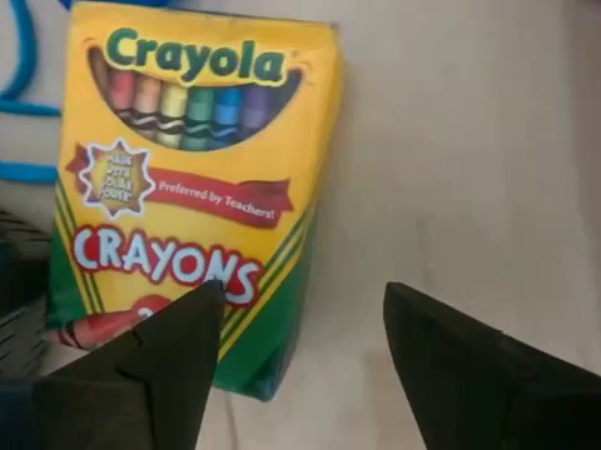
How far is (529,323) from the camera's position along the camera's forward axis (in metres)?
0.12

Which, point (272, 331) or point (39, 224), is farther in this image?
point (39, 224)

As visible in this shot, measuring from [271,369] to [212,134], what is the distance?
62 millimetres

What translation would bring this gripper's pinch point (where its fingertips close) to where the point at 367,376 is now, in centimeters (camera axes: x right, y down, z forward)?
(1.8, 2.8, 1.7)

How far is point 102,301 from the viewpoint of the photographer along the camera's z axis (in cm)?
10.6

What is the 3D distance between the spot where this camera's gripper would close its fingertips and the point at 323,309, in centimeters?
1.8

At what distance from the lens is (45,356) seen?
14.0 cm

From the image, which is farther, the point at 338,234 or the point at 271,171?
the point at 338,234

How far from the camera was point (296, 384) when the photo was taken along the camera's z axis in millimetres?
130

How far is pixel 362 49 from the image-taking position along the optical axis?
116mm

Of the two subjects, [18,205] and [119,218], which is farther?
[18,205]

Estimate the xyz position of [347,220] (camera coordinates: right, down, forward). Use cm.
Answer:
(1.4, -0.1, 12.2)

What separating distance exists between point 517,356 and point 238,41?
0.09m

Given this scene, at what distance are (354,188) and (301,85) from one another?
3.8 cm

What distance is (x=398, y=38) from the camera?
11.5cm

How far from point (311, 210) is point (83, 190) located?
6.1 cm

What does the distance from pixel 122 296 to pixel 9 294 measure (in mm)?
32

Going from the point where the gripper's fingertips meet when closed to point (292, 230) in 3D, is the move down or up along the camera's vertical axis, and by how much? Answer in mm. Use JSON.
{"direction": "up", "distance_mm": 18}

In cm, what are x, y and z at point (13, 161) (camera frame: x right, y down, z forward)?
(-10.2, -2.2, 13.6)

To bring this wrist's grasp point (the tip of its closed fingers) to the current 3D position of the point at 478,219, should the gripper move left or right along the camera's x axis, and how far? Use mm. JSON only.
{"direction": "right", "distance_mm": 47}

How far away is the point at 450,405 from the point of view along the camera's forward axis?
0.08m

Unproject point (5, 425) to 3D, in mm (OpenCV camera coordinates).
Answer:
(-25, 17, 32)

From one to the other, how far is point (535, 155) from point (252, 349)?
9.1cm

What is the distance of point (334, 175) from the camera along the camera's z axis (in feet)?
0.40

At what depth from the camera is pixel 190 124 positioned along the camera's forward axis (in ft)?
0.32
